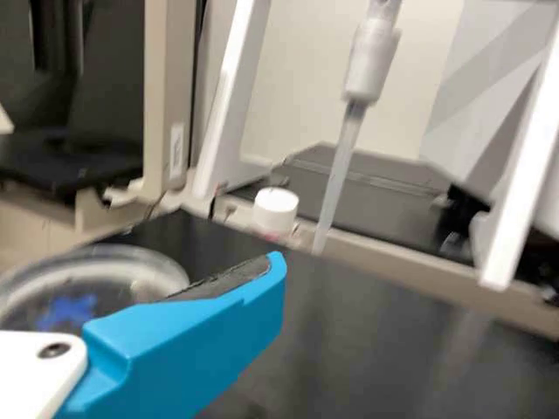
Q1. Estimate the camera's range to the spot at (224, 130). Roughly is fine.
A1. 43 cm.

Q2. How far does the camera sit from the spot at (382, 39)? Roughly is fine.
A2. 32 cm.

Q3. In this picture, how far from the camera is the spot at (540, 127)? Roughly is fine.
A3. 29 cm.

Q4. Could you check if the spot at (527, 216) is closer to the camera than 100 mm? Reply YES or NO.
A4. NO.

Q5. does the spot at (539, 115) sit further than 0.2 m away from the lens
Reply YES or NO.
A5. YES.

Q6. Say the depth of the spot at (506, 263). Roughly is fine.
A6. 31 cm.

